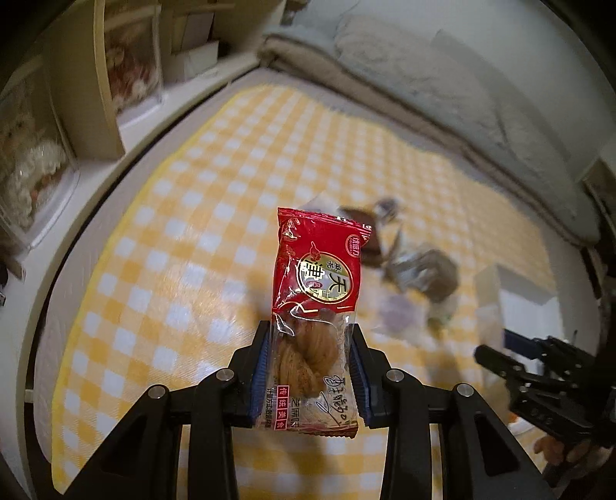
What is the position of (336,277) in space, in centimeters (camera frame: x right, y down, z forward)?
(1.3, 0.3, 11.8)

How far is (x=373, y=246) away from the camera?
34.1cm

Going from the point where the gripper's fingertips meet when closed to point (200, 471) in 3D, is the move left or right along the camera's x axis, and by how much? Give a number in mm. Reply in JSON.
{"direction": "left", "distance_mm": 26}

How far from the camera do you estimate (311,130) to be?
46.0 cm

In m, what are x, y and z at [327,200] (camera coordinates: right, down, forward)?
(0.029, -0.110, 0.387)

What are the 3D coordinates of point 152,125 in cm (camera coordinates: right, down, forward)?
(-30.2, -28.1, 35.2)

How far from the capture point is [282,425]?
0.299ft

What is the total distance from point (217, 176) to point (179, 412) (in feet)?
1.122

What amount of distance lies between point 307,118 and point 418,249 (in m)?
0.363

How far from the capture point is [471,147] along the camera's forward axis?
0.683 metres

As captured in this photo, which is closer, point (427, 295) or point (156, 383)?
point (156, 383)

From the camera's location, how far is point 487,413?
2.16 inches

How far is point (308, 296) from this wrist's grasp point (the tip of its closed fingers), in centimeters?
2.8

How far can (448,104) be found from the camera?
633 millimetres

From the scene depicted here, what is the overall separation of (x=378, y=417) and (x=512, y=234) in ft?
2.427

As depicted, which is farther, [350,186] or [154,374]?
[350,186]

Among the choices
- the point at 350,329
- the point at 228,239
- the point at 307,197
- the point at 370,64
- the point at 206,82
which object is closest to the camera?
the point at 350,329

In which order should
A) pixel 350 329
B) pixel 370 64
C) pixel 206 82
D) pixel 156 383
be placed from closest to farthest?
pixel 350 329
pixel 156 383
pixel 206 82
pixel 370 64

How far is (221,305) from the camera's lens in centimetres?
26.5

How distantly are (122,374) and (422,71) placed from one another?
1084 mm

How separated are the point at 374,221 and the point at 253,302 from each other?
222 millimetres

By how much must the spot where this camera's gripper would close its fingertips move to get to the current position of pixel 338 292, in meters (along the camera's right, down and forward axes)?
(0.014, -0.025, -0.015)

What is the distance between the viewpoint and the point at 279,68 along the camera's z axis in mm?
612

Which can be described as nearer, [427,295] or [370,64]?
[427,295]

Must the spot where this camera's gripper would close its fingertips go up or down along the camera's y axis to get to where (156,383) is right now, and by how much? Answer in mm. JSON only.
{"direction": "down", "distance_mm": 81}

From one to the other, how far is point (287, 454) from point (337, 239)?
0.221 m

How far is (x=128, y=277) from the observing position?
238 mm
